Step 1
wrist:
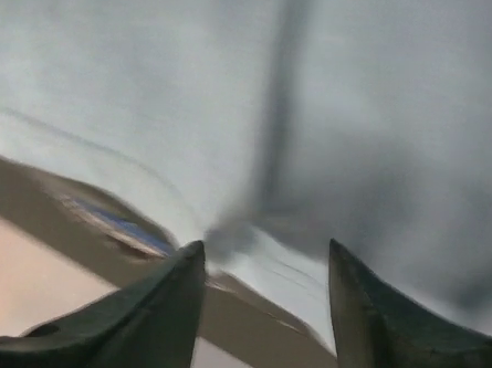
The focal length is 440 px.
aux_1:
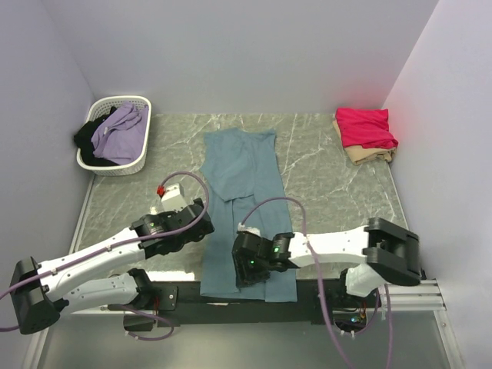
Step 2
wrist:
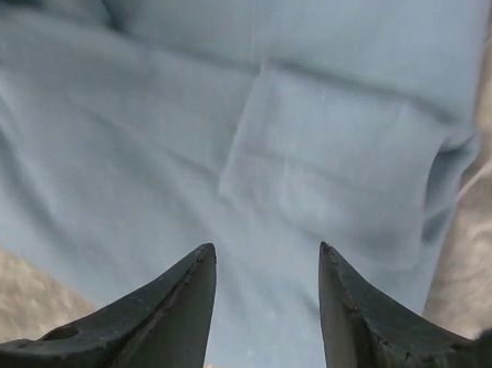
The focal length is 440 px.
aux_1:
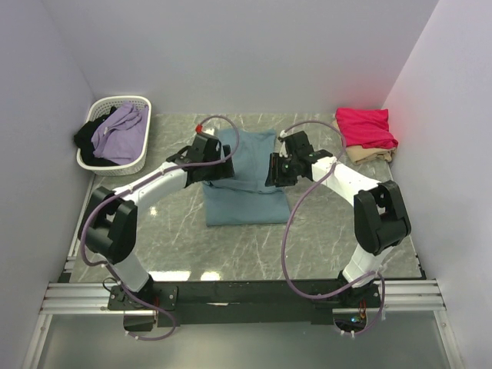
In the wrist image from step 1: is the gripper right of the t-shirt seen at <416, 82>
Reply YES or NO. NO
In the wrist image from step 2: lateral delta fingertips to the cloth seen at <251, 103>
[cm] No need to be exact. It's 1 centimeter left.
